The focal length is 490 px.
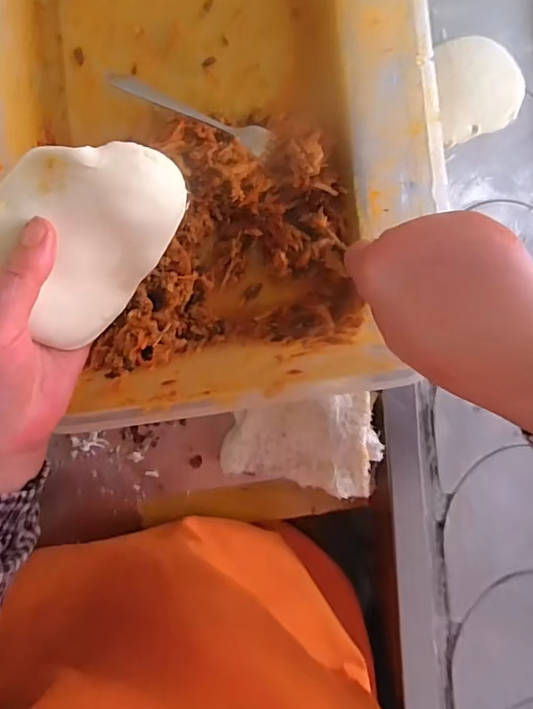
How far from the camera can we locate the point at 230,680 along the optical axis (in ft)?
0.858

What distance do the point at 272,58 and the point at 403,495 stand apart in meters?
0.364

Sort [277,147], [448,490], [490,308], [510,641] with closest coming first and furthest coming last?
[490,308], [277,147], [448,490], [510,641]

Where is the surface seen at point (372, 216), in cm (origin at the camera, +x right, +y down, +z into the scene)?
(7.4, -10.6, 35.5)

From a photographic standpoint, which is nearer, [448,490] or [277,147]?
[277,147]

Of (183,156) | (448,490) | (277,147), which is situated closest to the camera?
(183,156)

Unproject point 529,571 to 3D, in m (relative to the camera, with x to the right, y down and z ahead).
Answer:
(0.205, 0.162, 0.489)

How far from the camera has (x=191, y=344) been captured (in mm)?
371

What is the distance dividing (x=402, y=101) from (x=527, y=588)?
41.1cm

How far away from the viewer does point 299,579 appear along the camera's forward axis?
1.417 ft

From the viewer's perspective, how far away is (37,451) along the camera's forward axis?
24.4cm

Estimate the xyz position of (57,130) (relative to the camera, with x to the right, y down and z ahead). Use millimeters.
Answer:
(-166, -179, 336)

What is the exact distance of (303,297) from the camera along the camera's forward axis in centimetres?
41.4

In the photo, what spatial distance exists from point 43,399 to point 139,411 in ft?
0.178

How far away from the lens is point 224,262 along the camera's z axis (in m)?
0.381

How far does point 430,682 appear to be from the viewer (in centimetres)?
47.2

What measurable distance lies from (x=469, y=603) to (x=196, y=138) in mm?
429

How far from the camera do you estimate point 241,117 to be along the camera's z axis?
1.212 ft

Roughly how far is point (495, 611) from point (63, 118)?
20.91 inches

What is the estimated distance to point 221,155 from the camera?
0.337 metres

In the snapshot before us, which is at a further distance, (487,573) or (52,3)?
(487,573)

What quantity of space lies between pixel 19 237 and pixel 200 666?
217 mm

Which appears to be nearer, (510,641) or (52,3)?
(52,3)
